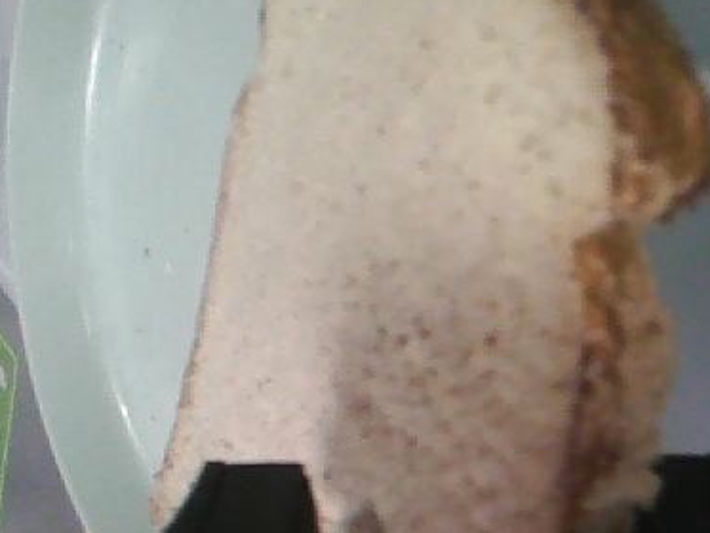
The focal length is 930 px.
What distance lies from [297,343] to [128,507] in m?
0.117

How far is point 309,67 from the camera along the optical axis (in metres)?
0.140

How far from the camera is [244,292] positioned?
0.162 m

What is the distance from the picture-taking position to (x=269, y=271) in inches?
6.04

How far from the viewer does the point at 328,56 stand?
0.442 ft

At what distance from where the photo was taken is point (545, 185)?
96 mm

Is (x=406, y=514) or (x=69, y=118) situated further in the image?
(x=69, y=118)

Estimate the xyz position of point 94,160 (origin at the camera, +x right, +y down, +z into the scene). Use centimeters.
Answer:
(-6.8, -2.8, 25.7)

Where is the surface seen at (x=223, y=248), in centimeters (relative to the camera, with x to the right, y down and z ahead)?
(-2.3, -0.3, 17.0)

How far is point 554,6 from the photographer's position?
95 millimetres

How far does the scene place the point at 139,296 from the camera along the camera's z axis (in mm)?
247

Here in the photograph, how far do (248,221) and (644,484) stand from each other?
3.34 inches

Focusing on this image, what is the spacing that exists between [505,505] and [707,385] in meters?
0.043

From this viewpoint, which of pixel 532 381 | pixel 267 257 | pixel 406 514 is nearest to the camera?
pixel 532 381

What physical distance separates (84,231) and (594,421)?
0.196 meters

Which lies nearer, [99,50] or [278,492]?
[278,492]

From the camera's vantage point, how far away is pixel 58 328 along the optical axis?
25.8 centimetres

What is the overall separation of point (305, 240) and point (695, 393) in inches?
2.43

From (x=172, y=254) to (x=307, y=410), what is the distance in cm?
10.1

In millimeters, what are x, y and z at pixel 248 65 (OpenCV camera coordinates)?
(-22, -42, 202)

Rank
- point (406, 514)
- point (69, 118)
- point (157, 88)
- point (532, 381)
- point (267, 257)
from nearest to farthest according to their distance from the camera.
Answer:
1. point (532, 381)
2. point (406, 514)
3. point (267, 257)
4. point (157, 88)
5. point (69, 118)

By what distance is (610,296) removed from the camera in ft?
0.297
